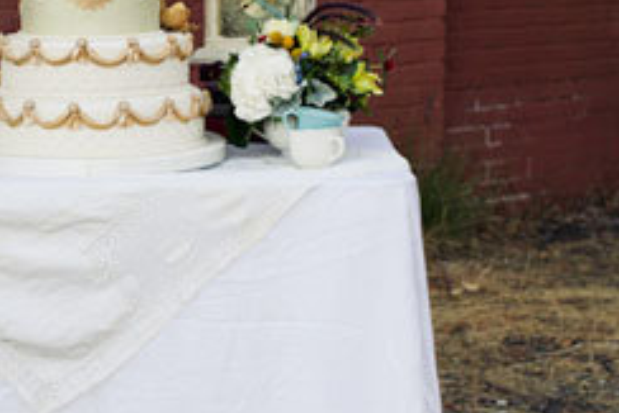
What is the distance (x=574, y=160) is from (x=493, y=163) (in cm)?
59

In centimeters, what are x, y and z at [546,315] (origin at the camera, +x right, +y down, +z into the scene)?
(91, 42, 579)

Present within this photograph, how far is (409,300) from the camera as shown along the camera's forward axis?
3251 mm

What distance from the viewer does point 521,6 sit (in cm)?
716

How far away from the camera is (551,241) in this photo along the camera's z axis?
6977mm

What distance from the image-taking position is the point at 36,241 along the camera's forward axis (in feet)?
10.5

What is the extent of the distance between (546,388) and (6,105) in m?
2.37

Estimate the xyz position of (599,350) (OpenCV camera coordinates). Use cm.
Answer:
(103, 51, 539)

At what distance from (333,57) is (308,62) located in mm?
63

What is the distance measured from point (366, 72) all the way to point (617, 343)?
2321 mm

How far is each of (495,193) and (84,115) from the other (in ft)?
13.8

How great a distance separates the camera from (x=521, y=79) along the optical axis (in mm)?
7226

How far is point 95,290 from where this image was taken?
324cm

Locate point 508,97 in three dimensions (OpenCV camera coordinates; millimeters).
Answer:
(961, -532, 7186)

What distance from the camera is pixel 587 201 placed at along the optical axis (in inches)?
300

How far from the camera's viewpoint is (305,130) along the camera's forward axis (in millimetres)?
3373

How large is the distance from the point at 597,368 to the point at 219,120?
1963mm

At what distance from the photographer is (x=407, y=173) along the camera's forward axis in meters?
3.35
